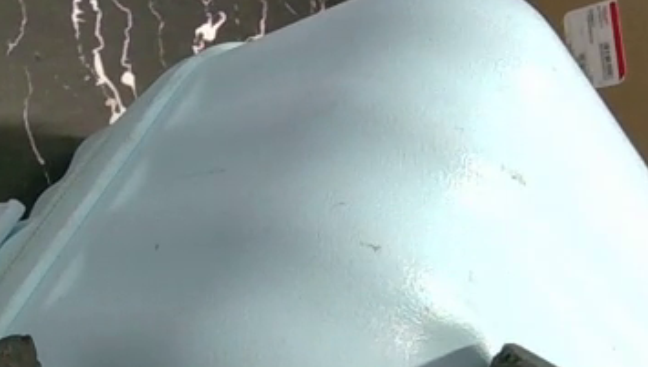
The camera sees the surface at (x=420, y=70) at a depth of 19.4 centimetres.
Relative to the camera, the surface at (x=294, y=260) sits at a depth of 16.2 centimetres.
The surface at (x=398, y=114) lies at roughly 18.4 centimetres from the camera.
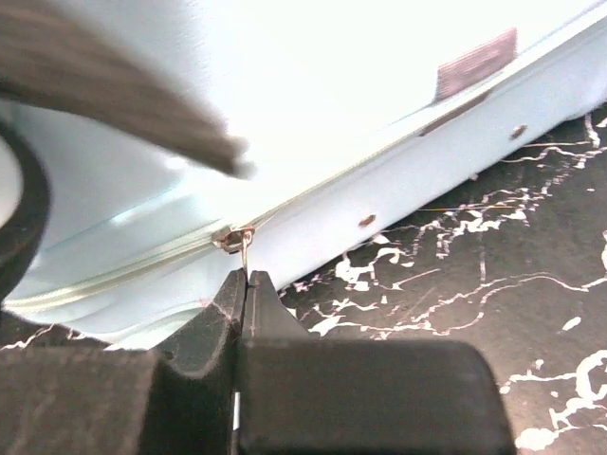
The camera sees the surface at (x=442, y=185) at a depth of 24.4 centimetres.
Relative to the camera, the surface at (x=153, y=168) sits at a depth of 12.2 centimetres.
The surface at (x=128, y=173) lies at roughly 11.9 centimetres from the camera.
